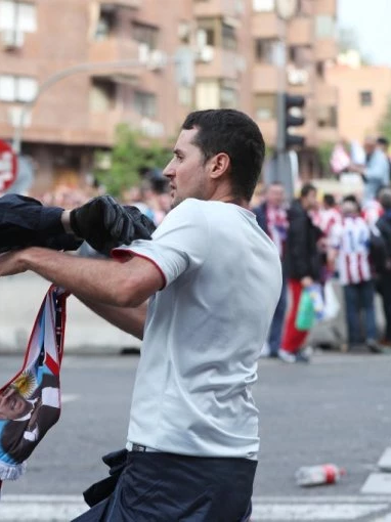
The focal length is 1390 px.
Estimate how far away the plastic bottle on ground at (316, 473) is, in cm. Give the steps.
Opposite edges: (294, 478), (342, 472)
Actual size ≈ 28.2 cm
Size in the image = √((342 − 294)² + (478 − 472)²) = 48 px
Distance from the camera = focal length × actual size / size in the image = 1390 × 28.2 / 48 = 816.6 cm
